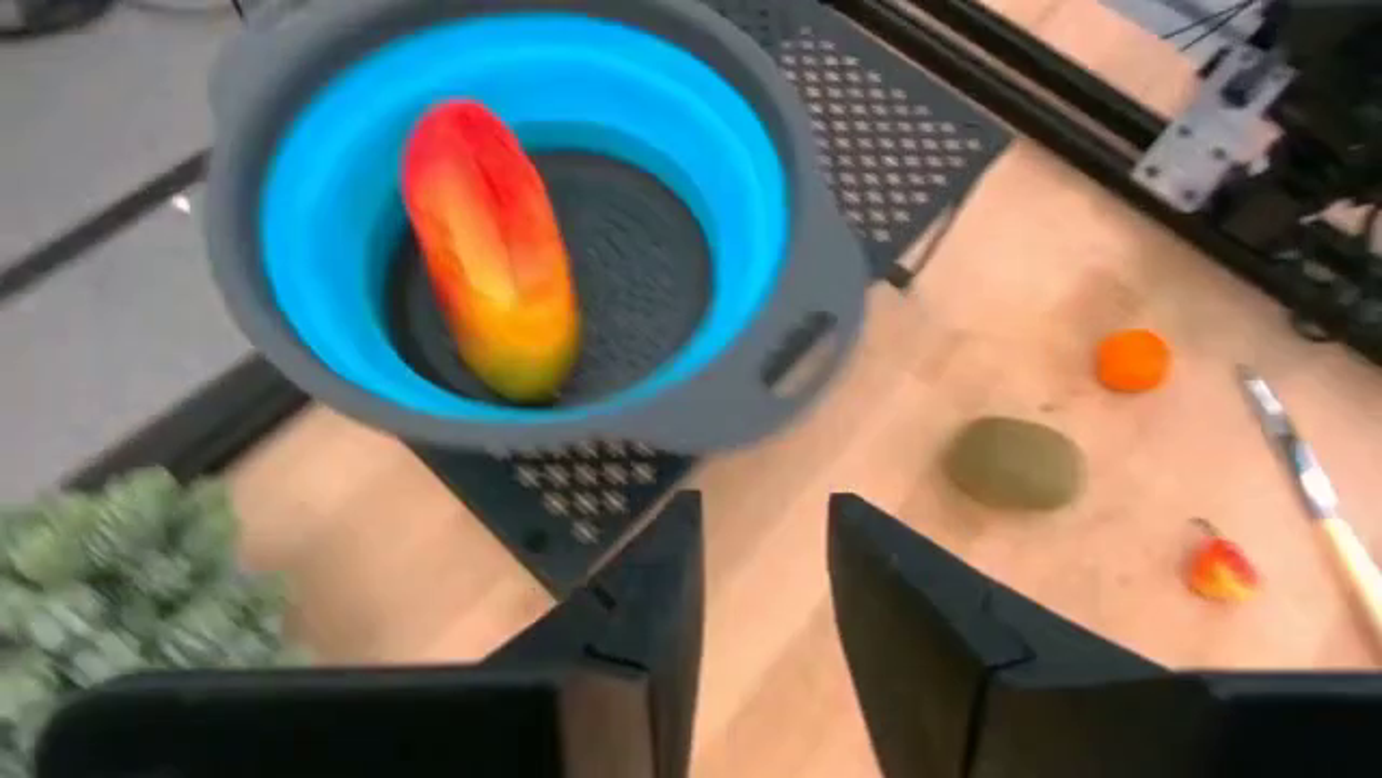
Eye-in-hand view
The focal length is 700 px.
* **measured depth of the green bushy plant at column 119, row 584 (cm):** 26.6
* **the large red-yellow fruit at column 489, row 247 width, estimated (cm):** 5.0
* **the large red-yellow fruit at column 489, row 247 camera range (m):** 0.240
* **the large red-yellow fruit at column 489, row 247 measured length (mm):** 115
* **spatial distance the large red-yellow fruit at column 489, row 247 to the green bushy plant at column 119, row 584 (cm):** 19.7
